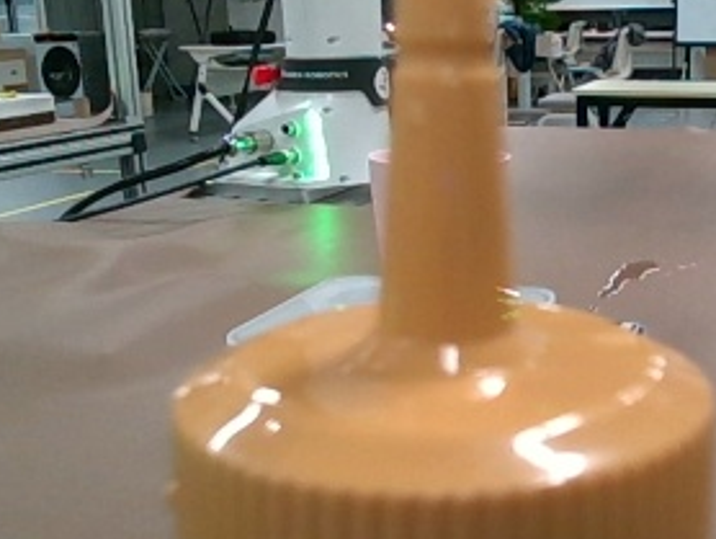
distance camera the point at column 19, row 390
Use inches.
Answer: 22.6in.
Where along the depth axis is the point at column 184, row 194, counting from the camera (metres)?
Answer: 1.158m.
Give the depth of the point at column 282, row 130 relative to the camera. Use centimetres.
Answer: 113.9cm.
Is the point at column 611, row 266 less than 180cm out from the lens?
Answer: Yes.
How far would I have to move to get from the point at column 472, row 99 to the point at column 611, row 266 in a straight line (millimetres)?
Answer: 691mm.
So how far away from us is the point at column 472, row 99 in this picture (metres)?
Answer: 0.094m.
